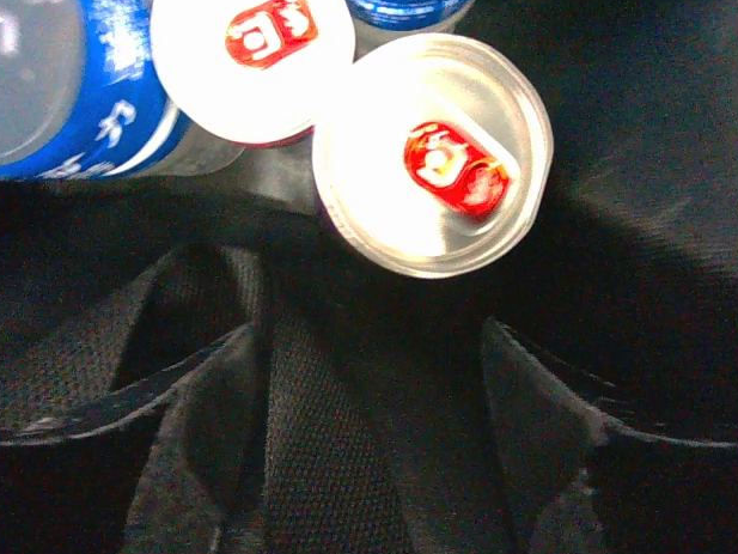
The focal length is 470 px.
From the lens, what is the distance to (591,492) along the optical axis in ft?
0.26

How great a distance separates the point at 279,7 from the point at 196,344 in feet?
0.30

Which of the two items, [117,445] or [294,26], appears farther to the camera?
[294,26]

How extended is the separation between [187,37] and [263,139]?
0.03 meters

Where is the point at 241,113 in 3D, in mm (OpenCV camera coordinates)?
(-34, -44, 124)

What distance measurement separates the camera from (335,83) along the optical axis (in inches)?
4.88

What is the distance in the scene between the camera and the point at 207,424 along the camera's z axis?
10.7 cm

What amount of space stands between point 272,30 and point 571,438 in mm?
118

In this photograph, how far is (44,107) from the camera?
98mm

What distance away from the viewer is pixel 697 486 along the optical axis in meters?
0.05

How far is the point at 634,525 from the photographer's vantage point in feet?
0.22

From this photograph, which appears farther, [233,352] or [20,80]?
[233,352]

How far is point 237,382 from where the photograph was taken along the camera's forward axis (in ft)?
0.42

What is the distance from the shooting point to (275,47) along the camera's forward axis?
12.1cm

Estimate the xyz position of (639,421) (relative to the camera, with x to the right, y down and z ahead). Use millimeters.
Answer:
(44, 23, 75)

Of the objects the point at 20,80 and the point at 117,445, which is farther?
the point at 20,80

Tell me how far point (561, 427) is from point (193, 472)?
7.7 cm

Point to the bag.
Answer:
[656, 145]
